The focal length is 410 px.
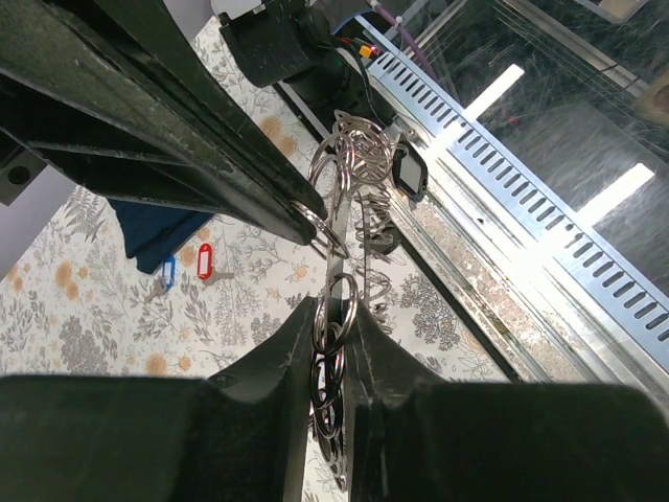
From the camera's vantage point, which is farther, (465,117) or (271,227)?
(465,117)

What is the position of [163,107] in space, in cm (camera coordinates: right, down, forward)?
(-3.7, -3.2, 8.6)

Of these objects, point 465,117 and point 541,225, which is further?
point 465,117

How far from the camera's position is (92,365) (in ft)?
2.015

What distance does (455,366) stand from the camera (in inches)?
14.95

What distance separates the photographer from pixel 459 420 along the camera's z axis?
0.031 meters

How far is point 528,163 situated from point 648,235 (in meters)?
0.114

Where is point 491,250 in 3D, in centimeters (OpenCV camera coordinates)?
(14.5, -0.6, 38.0)

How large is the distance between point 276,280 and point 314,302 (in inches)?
13.92

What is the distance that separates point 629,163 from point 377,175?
303 millimetres

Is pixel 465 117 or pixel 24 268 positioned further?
pixel 24 268

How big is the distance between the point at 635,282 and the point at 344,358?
0.319 metres

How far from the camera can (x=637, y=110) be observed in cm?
34.2

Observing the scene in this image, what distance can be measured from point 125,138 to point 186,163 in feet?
0.071

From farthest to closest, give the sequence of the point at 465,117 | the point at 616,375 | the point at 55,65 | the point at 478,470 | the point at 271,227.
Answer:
the point at 465,117, the point at 616,375, the point at 271,227, the point at 55,65, the point at 478,470

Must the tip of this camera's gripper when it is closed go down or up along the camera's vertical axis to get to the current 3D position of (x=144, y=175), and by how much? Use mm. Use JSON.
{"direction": "up", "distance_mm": 43}

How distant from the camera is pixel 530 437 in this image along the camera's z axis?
0.101 feet

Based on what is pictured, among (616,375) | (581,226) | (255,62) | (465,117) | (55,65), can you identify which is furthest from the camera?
(465,117)

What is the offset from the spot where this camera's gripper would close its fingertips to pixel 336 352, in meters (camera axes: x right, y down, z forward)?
(0.003, 0.009, -0.031)

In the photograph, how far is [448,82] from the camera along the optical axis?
42.4 cm

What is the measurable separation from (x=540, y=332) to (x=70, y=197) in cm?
76.0

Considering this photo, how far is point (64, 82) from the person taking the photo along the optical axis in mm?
78

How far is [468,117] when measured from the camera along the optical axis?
408mm

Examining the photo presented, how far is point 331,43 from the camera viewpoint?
0.395m

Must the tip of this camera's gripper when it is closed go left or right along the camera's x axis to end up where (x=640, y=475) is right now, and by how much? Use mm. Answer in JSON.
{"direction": "right", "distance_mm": 26}

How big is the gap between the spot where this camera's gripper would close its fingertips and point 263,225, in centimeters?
4.9

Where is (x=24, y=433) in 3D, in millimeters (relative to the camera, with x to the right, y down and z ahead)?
(-24, 14, 31)
